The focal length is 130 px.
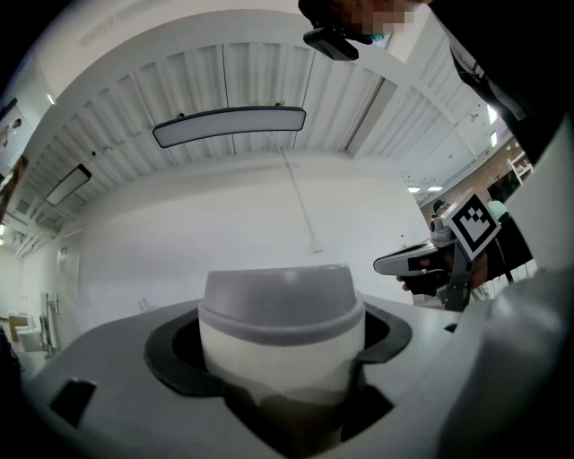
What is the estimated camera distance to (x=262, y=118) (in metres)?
0.637

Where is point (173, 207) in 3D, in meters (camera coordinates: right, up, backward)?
(-0.751, 0.142, -0.744)

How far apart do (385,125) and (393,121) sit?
198 mm

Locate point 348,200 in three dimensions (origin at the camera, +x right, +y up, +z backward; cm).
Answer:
(51.1, 23.6, -104.7)

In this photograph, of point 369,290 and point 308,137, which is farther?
point 308,137

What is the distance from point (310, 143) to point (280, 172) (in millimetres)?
528

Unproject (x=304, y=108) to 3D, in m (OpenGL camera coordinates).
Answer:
(0.144, 0.959, -0.867)

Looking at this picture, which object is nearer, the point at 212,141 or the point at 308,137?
the point at 212,141

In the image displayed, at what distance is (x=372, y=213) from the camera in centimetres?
105.1

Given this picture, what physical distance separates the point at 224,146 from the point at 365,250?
138.4 cm

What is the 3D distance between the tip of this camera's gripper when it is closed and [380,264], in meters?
0.172

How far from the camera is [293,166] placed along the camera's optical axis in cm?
107.4

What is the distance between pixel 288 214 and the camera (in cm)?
89.5

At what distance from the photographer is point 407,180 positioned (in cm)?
142.1

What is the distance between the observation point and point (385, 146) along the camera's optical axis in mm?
1296

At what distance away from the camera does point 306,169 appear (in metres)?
1.085

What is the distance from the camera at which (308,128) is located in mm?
1043

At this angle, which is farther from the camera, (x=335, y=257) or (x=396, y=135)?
(x=396, y=135)

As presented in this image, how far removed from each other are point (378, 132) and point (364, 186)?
596 millimetres

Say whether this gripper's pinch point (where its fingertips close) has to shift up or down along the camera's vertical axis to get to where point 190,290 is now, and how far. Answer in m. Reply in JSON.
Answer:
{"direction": "down", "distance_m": 0.279}

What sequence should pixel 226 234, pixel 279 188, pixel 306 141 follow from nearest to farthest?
pixel 226 234, pixel 279 188, pixel 306 141

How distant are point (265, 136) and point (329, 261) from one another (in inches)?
43.73

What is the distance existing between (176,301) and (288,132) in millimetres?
1461

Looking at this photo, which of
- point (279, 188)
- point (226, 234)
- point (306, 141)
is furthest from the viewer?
point (306, 141)

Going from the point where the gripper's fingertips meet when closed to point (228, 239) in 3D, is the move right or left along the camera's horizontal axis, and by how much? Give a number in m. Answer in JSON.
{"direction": "left", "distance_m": 0.349}

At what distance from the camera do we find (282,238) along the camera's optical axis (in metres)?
0.829

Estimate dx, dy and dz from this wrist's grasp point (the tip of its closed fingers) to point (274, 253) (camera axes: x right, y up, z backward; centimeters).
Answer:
(-7.6, -9.1, -68.0)
